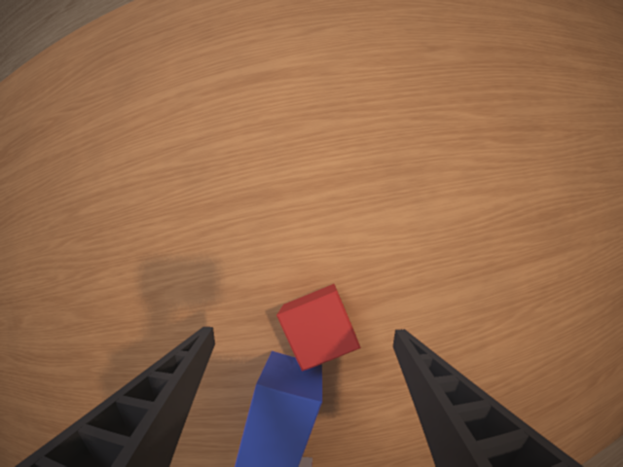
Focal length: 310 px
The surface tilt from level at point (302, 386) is 90°.
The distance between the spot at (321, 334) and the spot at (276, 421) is 5.4 cm.
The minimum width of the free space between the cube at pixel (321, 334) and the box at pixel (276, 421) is 0.6 cm.
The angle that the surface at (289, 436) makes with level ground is 0°.
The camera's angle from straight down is 3°.
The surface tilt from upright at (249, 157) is 90°.
